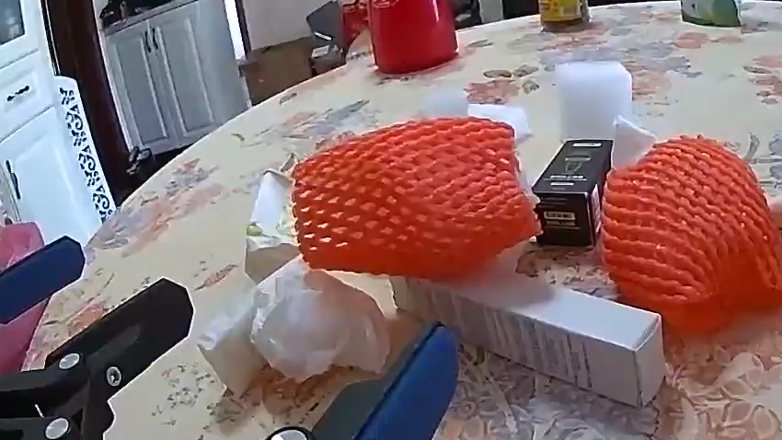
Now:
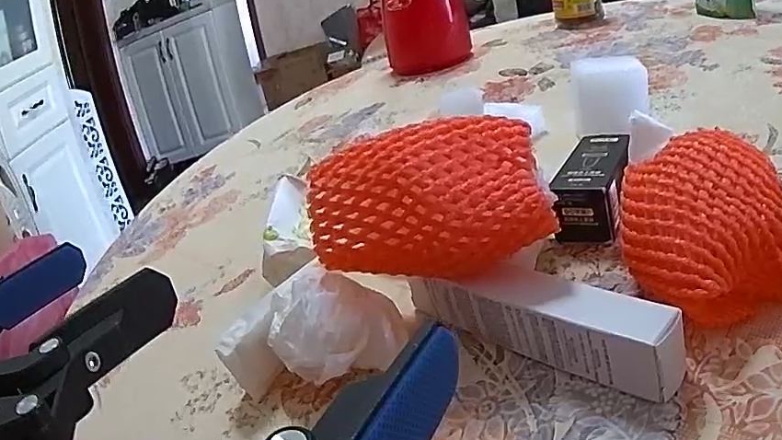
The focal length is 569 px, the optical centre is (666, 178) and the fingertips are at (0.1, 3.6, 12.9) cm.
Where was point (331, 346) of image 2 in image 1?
[312, 343]
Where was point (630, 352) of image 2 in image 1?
[610, 355]
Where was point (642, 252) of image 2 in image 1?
[623, 257]
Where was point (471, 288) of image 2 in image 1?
[453, 289]
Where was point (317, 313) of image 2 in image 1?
[300, 310]
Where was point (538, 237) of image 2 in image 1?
[520, 239]
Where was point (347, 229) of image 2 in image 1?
[331, 228]
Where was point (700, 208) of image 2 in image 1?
[681, 215]
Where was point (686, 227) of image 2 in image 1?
[667, 234]
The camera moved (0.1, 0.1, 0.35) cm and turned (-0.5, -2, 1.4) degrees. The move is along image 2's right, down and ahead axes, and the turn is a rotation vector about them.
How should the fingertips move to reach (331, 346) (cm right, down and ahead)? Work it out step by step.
In image 1: (312, 343)
Lens distortion: too large to triangulate
Depth: about 21.9 cm
Right of the camera: about -15.3 cm
Down from the camera: about 7.7 cm
From the fingertips = (right, down, depth) - fingertips = (-15.3, 7.7, 21.9) - (0.1, 3.6, 12.9) = (-15.4, 4.1, 9.0) cm
Between the fingers? no
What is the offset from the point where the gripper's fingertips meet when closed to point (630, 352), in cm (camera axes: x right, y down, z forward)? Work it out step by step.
In image 1: (610, 355)
Lens distortion: small
Without the rotation = (610, 355) rotated by (0.5, 2, -1.4) degrees = (634, 350)
Shift in x = 634 - 630 = 4 px, too small to triangulate
Depth: about 22.3 cm
Right of the camera: about -1.4 cm
Down from the camera: about 7.1 cm
From the fingertips = (right, down, depth) - fingertips = (-1.4, 7.1, 22.3) - (0.1, 3.6, 12.9) = (-1.5, 3.5, 9.4) cm
Between the fingers? no
